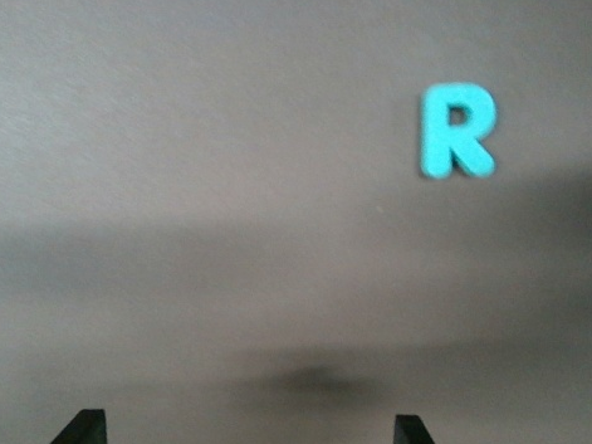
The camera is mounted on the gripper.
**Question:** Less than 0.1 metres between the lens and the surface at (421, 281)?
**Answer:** No.

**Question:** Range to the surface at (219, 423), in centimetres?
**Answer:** 21.6 centimetres.

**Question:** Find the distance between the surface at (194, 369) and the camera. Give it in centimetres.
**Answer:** 21.2 centimetres.

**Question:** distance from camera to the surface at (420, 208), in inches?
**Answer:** 7.8 inches.

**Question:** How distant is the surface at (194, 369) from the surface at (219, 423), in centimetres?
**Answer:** 2.8 centimetres.

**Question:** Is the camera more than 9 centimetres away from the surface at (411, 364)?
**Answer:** Yes.

